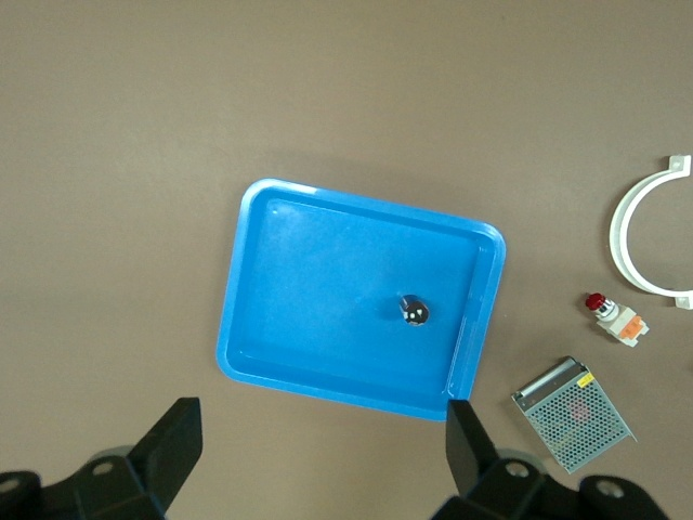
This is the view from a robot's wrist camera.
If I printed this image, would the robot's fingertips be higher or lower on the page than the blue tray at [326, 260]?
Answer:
Lower
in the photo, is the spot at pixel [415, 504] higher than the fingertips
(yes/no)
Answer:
No
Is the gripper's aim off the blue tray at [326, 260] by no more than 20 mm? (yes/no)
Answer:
No
